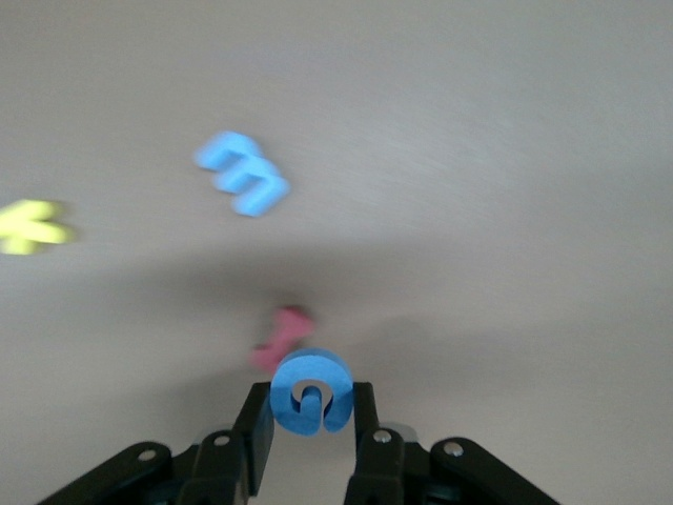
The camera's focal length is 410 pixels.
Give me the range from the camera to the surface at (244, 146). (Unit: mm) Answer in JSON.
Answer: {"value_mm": 180}
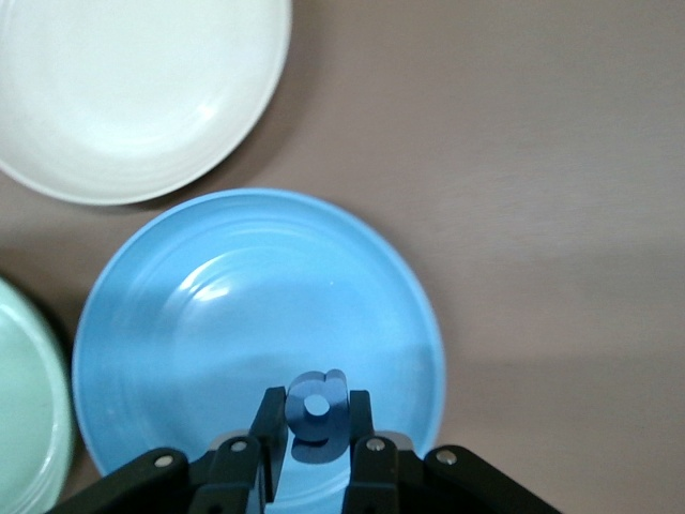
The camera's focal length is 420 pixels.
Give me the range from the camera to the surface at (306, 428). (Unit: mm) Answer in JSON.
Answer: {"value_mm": 140}
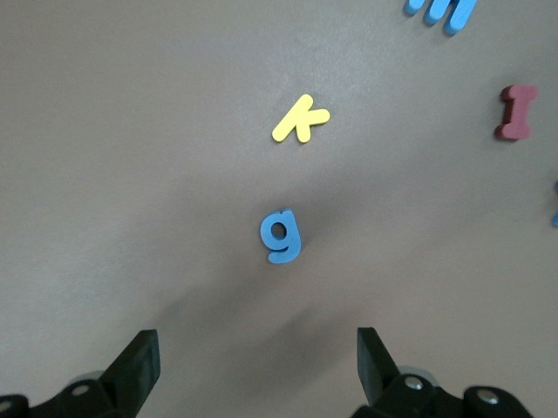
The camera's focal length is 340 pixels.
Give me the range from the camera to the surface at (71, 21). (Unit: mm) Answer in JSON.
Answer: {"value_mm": 202}
